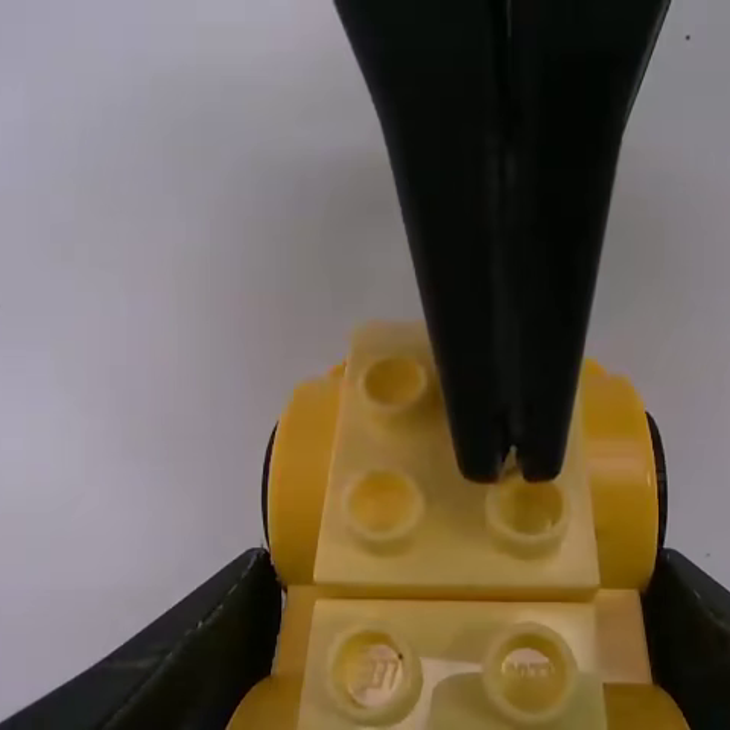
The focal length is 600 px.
What about the yellow blocks at (387, 504), within 0.52 inches of the jaw tips?
No
